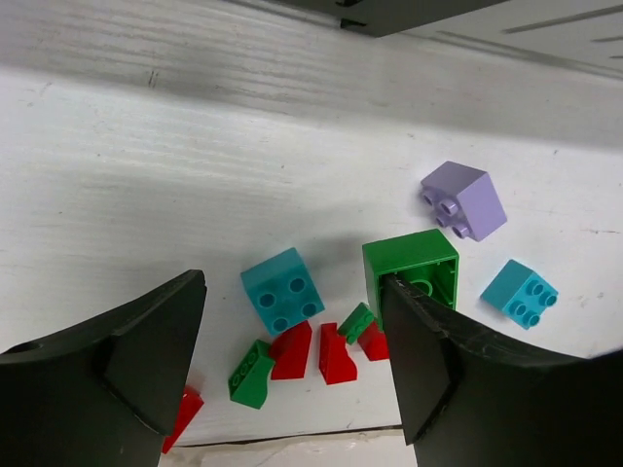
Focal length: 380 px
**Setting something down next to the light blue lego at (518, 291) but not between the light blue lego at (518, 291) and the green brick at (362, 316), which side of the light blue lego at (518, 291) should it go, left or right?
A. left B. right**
B.

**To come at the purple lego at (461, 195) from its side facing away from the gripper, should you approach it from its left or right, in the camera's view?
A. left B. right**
B.

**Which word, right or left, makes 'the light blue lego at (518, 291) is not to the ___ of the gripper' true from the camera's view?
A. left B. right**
A.

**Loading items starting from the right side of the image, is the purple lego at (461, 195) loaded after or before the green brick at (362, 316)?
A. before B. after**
A.

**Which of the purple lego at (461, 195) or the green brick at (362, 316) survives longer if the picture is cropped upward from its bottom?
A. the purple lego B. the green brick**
A.

